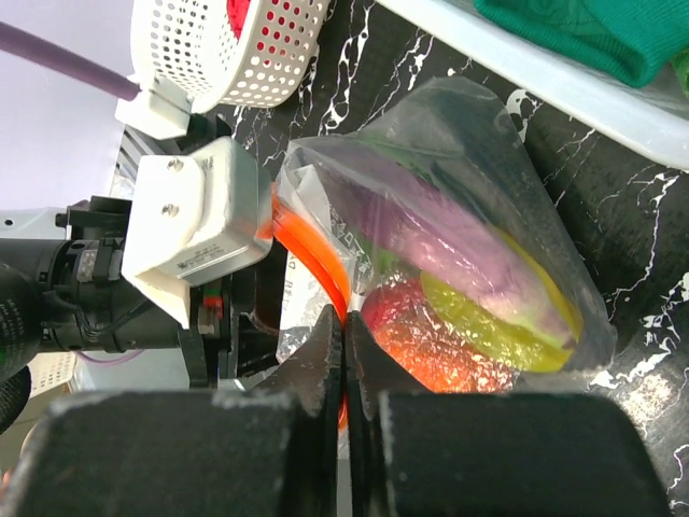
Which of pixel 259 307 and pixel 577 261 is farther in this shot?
pixel 577 261

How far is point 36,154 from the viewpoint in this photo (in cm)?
63.0

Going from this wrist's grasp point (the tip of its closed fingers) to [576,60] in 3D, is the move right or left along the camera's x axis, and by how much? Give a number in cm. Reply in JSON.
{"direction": "right", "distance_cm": 10.5}

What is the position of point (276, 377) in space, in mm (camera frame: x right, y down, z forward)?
(-15, 24, 88)

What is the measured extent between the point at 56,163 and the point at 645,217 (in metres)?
0.77

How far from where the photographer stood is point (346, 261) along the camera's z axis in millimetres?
138

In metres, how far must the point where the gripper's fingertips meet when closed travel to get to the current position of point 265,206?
0.05

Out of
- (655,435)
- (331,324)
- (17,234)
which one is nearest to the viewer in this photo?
(331,324)

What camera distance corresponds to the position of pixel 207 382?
0.23 meters

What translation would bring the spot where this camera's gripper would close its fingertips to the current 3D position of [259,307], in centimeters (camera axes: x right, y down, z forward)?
(-3.9, 0.1, 4.5)

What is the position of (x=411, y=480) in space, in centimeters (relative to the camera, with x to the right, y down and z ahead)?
(0.5, 1.6, 3.0)

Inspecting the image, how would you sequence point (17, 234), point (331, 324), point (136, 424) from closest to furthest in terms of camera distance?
point (136, 424)
point (331, 324)
point (17, 234)

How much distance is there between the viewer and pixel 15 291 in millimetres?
169

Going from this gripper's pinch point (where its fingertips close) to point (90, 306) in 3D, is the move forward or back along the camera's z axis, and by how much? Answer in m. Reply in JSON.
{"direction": "forward", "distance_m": 0.044}

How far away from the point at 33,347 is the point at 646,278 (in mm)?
297

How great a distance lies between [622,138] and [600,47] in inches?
3.09

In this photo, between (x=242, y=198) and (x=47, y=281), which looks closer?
(x=242, y=198)

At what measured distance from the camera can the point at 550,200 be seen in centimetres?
24.4

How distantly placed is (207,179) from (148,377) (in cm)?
58.0

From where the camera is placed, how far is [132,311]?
197 millimetres

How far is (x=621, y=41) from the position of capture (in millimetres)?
178

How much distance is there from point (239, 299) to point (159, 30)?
42.6 cm

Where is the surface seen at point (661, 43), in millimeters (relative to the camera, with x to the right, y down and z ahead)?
(126, -89, 169)

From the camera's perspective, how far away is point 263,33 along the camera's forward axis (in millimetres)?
332

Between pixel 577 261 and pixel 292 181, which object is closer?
pixel 292 181

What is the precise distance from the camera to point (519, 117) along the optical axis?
0.865 ft

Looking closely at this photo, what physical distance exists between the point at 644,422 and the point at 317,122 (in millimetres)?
329
